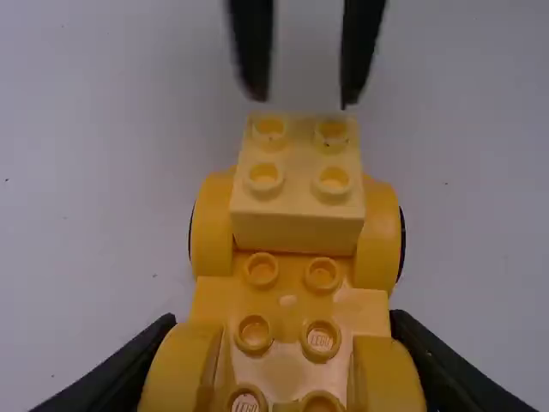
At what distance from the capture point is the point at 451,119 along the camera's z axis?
0.158m

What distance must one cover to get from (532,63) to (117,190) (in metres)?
0.224

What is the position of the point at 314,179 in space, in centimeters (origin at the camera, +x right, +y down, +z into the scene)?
(0.8, -0.7, 8.1)

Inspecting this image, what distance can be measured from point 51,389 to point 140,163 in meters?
0.084

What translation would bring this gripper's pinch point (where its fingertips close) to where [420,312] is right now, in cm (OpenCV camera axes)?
(4.5, -0.1, 1.3)

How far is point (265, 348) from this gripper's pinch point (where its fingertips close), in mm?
16

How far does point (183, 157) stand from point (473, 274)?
0.120m

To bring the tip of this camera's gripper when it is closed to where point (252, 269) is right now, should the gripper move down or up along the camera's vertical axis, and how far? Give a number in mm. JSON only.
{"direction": "up", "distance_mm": 18}

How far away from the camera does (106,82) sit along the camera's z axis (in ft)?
0.548

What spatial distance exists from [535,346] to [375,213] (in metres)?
0.069

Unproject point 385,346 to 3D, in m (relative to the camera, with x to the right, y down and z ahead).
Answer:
(0.022, 0.029, 0.072)

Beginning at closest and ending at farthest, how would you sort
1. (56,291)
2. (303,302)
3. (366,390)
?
(366,390) → (303,302) → (56,291)

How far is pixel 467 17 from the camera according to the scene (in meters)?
0.210

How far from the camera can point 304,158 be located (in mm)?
87

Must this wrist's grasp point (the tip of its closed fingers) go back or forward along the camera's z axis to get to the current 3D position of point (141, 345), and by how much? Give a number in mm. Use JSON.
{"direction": "back", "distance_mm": 22}

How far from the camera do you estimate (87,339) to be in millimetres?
101

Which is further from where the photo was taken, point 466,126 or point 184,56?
point 184,56

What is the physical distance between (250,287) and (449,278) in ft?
0.233

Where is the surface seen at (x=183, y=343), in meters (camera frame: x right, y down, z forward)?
(-0.022, 0.030, 0.073)

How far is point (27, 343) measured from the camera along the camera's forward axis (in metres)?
0.100

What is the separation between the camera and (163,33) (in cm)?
19.3

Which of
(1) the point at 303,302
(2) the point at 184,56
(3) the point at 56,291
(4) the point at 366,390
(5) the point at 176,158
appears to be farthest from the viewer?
(2) the point at 184,56

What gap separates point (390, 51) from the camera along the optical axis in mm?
187

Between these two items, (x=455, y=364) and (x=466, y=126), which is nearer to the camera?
(x=455, y=364)

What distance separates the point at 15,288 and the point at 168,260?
0.050 meters

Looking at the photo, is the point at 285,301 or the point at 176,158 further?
the point at 176,158

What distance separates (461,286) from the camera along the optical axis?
0.113 metres
